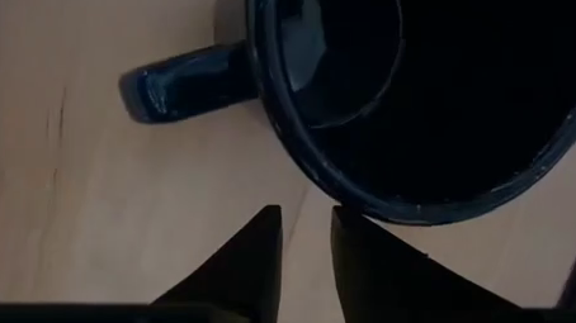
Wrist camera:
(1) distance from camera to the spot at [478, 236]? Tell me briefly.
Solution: The estimated depth of the spot at [478, 236] from the camera is 9.4 inches.
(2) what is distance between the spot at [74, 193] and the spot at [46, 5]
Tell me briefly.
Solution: Straight-line distance, the spot at [74, 193] to the spot at [46, 5]: 2.8 inches.
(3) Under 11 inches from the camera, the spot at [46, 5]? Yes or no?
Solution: yes
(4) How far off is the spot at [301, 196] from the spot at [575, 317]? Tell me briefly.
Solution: Going straight from the spot at [575, 317] to the spot at [301, 196] covers 6.3 inches.
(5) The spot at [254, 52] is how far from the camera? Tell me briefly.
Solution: The distance between the lens and the spot at [254, 52] is 3.2 inches.
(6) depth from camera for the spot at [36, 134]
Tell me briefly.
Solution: The estimated depth of the spot at [36, 134] from the camera is 5.9 inches.
